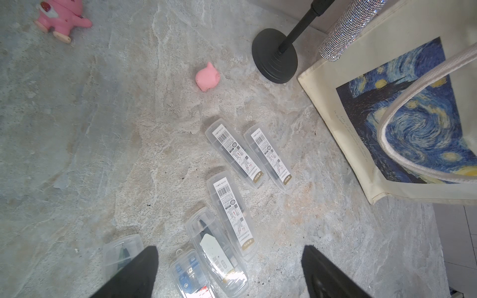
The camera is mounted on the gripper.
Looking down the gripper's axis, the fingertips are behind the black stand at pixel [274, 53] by thirty-four centimetres.
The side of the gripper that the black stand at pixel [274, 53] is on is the right.
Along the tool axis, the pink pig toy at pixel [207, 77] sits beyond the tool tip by twenty-four centimetres.
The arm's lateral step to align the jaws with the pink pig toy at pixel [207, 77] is four centimetres left.
